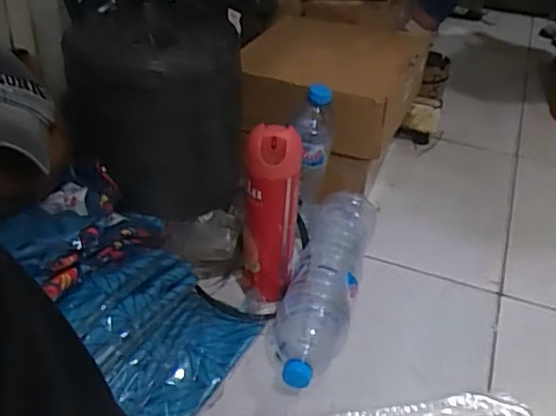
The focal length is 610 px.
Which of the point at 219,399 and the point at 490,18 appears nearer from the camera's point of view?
the point at 219,399

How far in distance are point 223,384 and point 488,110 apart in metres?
0.944

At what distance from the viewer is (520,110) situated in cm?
138.6

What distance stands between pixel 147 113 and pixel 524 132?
2.834 ft

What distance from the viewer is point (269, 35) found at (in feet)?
3.607

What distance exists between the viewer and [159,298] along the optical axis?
66.2 centimetres

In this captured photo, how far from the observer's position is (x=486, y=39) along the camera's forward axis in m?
1.663

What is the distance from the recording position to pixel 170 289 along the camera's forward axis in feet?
2.216

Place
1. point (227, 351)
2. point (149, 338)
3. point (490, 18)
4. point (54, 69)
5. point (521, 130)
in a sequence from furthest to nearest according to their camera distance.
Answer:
point (490, 18) → point (521, 130) → point (54, 69) → point (227, 351) → point (149, 338)

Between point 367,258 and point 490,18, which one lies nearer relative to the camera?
point 367,258

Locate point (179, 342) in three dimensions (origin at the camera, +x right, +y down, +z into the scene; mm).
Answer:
(-115, 158, 708)

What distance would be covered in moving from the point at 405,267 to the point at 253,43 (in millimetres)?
478

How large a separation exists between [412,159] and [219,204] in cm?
48.2

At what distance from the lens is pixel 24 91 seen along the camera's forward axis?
2.190ft

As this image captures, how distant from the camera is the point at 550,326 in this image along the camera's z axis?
32.41 inches

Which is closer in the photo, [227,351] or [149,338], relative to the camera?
[149,338]

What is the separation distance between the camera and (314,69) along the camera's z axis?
102.2 centimetres

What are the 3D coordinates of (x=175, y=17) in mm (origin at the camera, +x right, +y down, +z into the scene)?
(-150, -279, 888)

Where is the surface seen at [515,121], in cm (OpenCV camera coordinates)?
(51.4, -18.8, 131.8)

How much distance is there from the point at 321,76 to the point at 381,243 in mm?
304

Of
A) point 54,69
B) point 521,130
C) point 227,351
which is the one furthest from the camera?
point 521,130

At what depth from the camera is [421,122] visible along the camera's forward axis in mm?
1167

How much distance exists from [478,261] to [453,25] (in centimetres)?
116.6
